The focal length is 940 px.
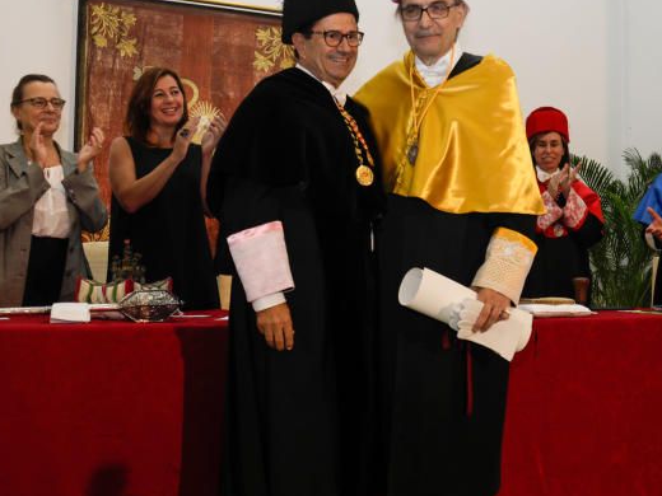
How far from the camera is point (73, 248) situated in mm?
3843

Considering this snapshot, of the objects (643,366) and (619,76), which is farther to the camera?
(619,76)

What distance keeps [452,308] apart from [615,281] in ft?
16.9

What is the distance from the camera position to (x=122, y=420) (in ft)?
9.47

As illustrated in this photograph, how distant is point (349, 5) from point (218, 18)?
13.3 ft

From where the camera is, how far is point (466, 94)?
2.72m

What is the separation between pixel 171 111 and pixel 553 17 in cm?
503

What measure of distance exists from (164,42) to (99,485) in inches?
164

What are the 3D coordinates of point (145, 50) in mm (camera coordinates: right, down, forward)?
(-1248, -1337, 6338)

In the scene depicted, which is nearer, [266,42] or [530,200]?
[530,200]

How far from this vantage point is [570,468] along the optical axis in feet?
11.7

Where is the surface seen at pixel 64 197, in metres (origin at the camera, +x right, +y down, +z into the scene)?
(-1.08, -0.21, 3.84)

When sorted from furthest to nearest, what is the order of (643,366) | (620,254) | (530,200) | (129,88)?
(620,254), (129,88), (643,366), (530,200)

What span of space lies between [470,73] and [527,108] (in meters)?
5.40

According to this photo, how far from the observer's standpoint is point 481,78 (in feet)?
9.02

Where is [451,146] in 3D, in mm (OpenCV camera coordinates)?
(346, -291, 2677)

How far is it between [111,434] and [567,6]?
649 cm

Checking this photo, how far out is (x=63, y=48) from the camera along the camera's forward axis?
20.4 feet

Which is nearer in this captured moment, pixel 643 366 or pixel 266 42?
pixel 643 366

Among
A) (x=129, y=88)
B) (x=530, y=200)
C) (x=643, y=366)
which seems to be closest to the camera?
(x=530, y=200)

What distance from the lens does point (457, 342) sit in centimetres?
267

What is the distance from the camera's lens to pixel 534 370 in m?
3.46

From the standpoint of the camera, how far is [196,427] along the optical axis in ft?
9.80
